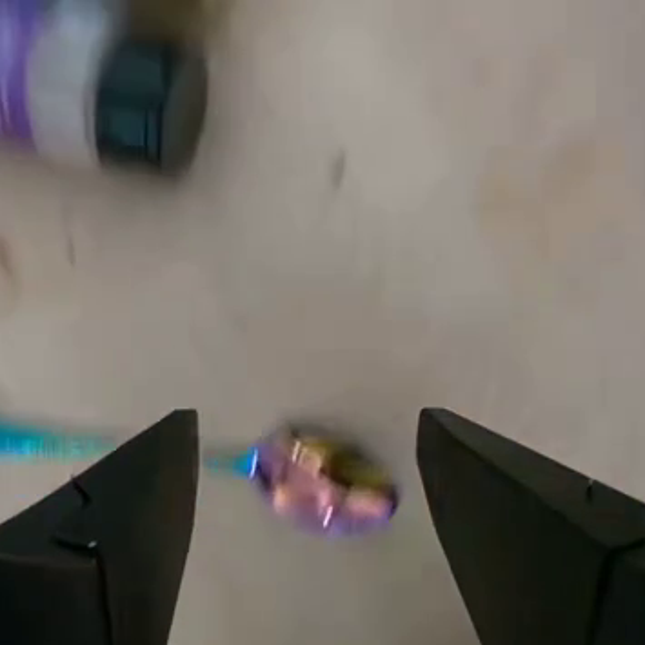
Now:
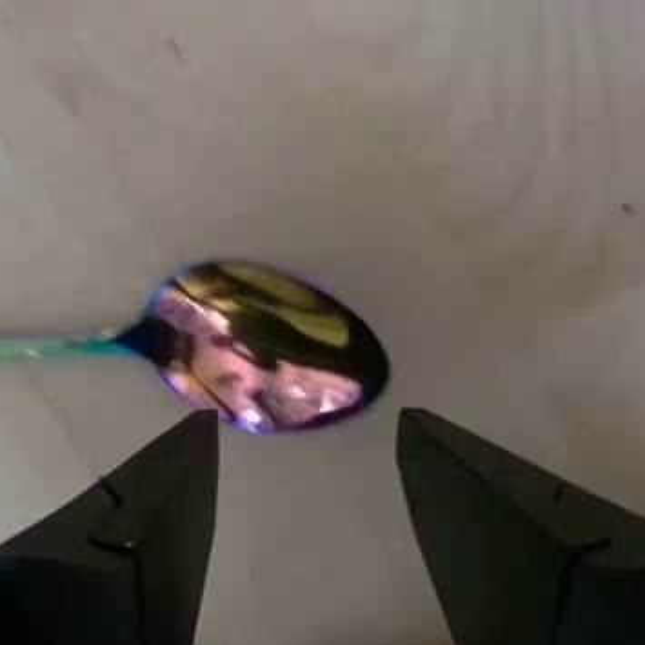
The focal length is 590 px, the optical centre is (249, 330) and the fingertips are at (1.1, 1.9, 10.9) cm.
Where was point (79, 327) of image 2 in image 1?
[215, 452]
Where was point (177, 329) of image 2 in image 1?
[277, 463]
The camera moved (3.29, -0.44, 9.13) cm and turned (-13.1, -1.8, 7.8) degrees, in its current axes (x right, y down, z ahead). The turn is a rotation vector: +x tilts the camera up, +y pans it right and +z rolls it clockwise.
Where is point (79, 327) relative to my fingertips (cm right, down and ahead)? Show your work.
Match in image 1: (215, 452)
Lens distortion: small
Corrected for the turn = (215, 452) rotated by (13.1, 1.8, -7.8) degrees = (242, 318)
Disparity in x = 242 - 79 = 163 px
Pixels from centre = 242 - 249 = -7 px
Depth = (focal length · move right - pixels from centre · move ahead) / disparity = (590 · 3.29 - (-7) · 9.13) / 163 = (1941.1 - (-63.91)) / 163 = 2005.01 / 163 = 12.3 cm
Right of the camera = (x - centre x) · depth / focal length = (79 - 249) · 12.3 / 590 = -3.5 cm
Down from the camera = (y - centre y) · depth / focal length = (327 - 330) · 12.3 / 590 = -0.1 cm
Offset = (right, down, depth) - fingertips = (-3.5, -0.1, 12.3) - (1.1, 1.9, 10.9) = (-4.6, -2.0, 1.4) cm
Between the fingers? no
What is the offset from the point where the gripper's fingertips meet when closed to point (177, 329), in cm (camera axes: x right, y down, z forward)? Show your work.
Match in image 1: (277, 463)
Lens distortion: small
Corrected for the turn = (277, 463) rotated by (13.1, 1.8, -7.8) degrees = (303, 320)
Disparity in x = 303 - 177 = 126 px
Pixels from centre = 303 - 249 = 54 px
Depth = (focal length · move right - pixels from centre · move ahead) / disparity = (590 · 3.29 - 54 · 9.13) / 126 = (1941.1 - 493.02) / 126 = 1448.08 / 126 = 11.5 cm
Right of the camera = (x - centre x) · depth / focal length = (177 - 249) · 11.5 / 590 = -1.4 cm
Down from the camera = (y - centre y) · depth / focal length = (329 - 330) · 11.5 / 590 = 0.0 cm
Offset = (right, down, depth) - fingertips = (-1.4, 0.0, 11.5) - (1.1, 1.9, 10.9) = (-2.5, -1.9, 0.6) cm
Between the fingers? maybe
